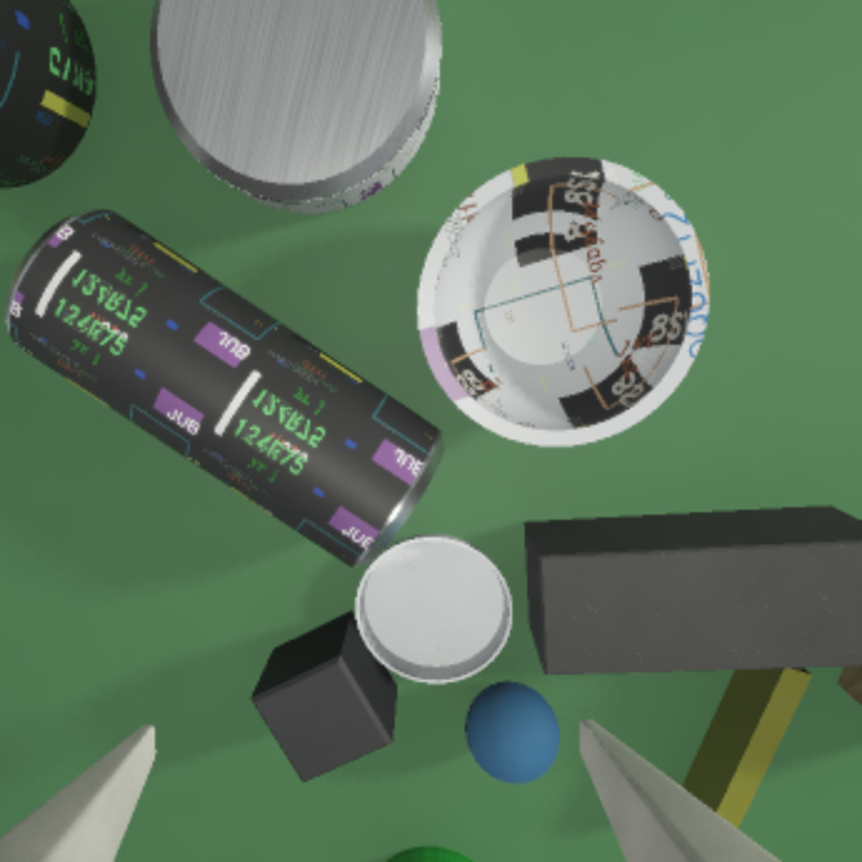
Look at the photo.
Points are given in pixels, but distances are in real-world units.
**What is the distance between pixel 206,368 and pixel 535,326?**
4 inches.

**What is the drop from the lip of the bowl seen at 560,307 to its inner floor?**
1 inch.

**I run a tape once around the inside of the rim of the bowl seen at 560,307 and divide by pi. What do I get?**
3 inches.

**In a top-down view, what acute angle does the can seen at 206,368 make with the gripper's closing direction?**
34 degrees.

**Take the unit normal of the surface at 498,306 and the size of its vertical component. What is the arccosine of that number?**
2 degrees.

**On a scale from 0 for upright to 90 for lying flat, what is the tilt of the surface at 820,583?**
90 degrees.

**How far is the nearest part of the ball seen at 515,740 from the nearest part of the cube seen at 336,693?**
1 inch.

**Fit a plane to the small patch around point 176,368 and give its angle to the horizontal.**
7 degrees.

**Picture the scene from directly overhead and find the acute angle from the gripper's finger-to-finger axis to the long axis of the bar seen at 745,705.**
73 degrees.

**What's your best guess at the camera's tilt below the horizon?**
79 degrees.

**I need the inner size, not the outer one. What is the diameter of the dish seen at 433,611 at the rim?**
2 inches.

